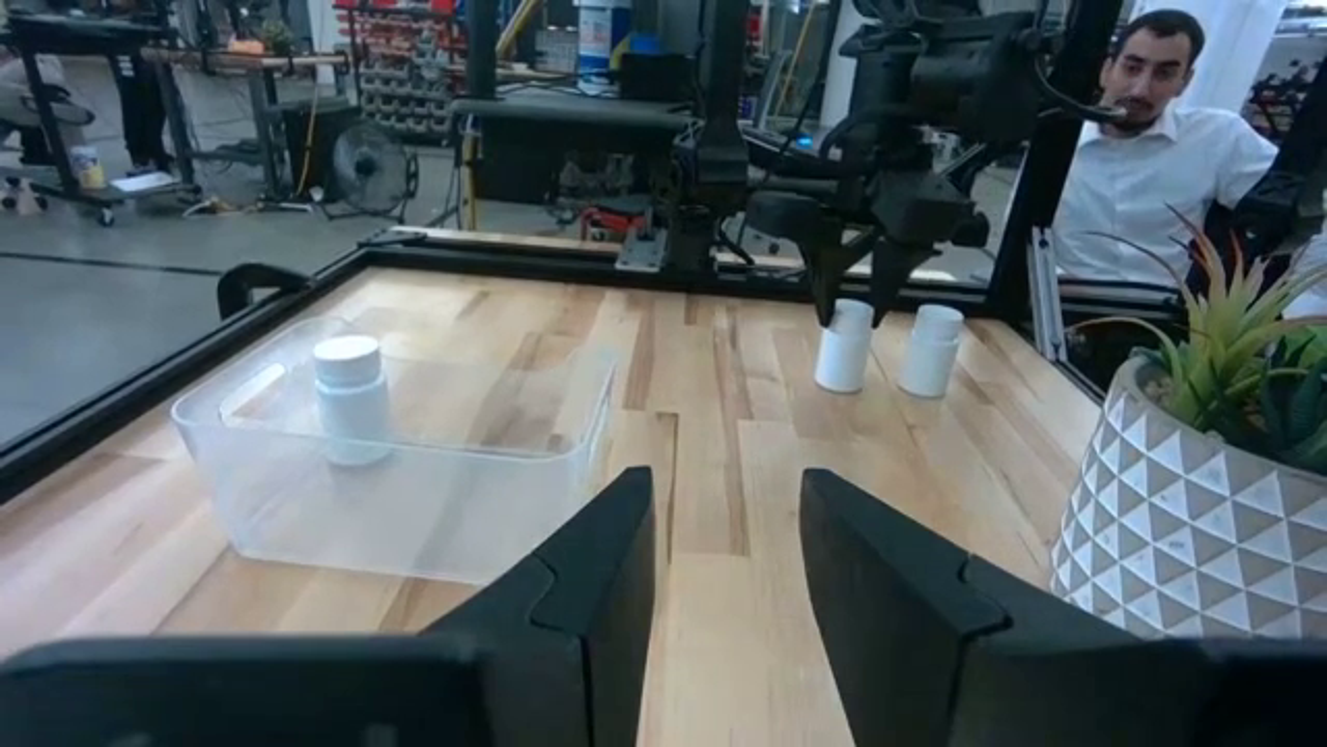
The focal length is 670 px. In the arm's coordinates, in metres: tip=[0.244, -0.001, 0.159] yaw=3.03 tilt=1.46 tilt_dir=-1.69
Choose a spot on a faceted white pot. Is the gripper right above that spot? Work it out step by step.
Faceted white pot: at (1191, 548)
Where the gripper would land: below the image
Gap right in the image ~ 0.218 m
Gap up in the image ~ 0.129 m
Image right, in the arm's axes = (cos(yaw), sin(yaw)) = (cos(3.03), sin(3.03)) = (-0.994, 0.111)
Image up, in the arm's axes = (-sin(yaw), cos(yaw)) = (-0.111, -0.994)
Move = gap right * image right + gap up * image up = 0.218 * (-0.994, 0.111) + 0.129 * (-0.111, -0.994) = (-0.231, -0.104) m
Goal = tip + move = (0.244, -0.001) + (-0.231, -0.104) = (0.013, -0.105) m
Distance to move = sqrt((-0.231)**2 + (-0.104)**2) = 0.253 m
Lined up (within 0.02 m)? 0.253 >= 0.02, so no
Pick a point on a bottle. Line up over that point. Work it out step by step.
Bottle: at (347, 355)
Where the gripper would land: below the image
Gap right in the image ~ -0.166 m
Gap up in the image ~ 0.218 m
Image right, in the arm's axes = (cos(yaw), sin(yaw)) = (cos(3.03), sin(3.03)) = (-0.994, 0.111)
Image up, in the arm's axes = (-sin(yaw), cos(yaw)) = (-0.111, -0.994)
Move = gap right * image right + gap up * image up = -0.166 * (-0.994, 0.111) + 0.218 * (-0.111, -0.994) = (0.141, -0.235) m
Goal = tip + move = (0.244, -0.001) + (0.141, -0.235) = (0.385, -0.236) m
Distance to move = sqrt(0.141**2 + (-0.235)**2) = 0.274 m
Lined up to begin with (within 0.02 m)? 0.274 >= 0.02, so no
